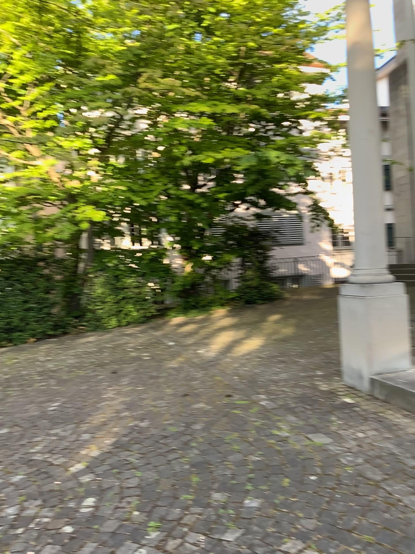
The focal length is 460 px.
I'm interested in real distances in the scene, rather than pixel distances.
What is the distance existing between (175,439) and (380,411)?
1531 mm

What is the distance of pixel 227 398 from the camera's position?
4027 mm

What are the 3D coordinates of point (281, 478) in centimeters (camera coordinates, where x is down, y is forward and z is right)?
(114, 252, 41)

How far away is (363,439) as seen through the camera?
2934 mm

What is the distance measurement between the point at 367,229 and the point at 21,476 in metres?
3.24

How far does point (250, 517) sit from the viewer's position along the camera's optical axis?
2.19 meters

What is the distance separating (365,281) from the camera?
401 cm

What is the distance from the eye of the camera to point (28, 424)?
4.05m

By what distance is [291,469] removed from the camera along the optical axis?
8.56ft

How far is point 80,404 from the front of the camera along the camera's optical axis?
439 centimetres

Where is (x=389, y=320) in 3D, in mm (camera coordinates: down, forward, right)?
(423, 3941, 1564)

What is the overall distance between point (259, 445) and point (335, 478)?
612mm

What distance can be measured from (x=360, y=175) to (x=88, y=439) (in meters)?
3.09

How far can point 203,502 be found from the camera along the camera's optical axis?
236cm

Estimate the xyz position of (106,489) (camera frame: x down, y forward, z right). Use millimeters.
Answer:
(1235, 2605, -571)

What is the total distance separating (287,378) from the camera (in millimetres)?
4457
